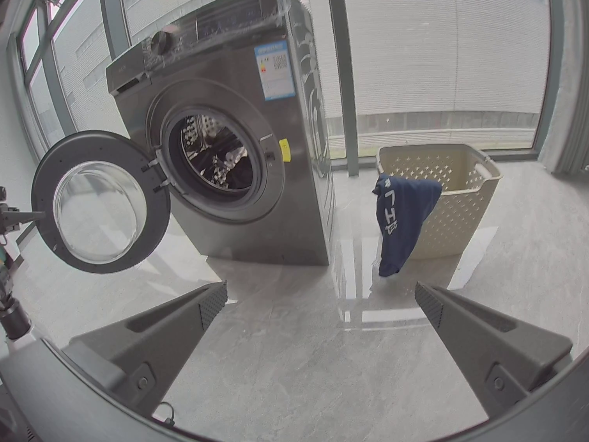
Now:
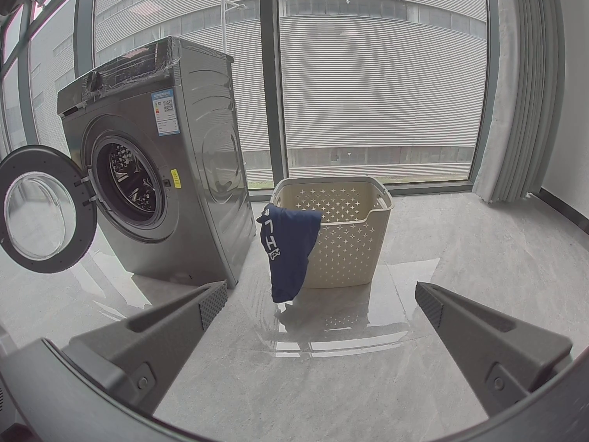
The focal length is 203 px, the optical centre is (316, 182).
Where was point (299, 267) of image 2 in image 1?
[412, 238]
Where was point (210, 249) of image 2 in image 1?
[313, 226]
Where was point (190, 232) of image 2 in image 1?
[293, 209]
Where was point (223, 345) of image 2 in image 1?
[328, 325]
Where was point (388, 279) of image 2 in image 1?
[478, 248]
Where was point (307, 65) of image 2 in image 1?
[376, 25]
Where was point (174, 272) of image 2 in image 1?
[262, 252]
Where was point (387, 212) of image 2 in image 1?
[496, 181]
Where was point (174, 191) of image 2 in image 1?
[281, 164]
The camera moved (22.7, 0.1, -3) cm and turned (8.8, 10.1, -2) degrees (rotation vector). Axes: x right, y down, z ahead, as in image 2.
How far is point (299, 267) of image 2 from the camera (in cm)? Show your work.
In image 1: (412, 238)
Lens distortion: too large to triangulate
Depth: about 58.3 cm
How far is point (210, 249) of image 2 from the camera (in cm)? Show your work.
In image 1: (313, 226)
Lens distortion: too large to triangulate
Depth: about 59.6 cm
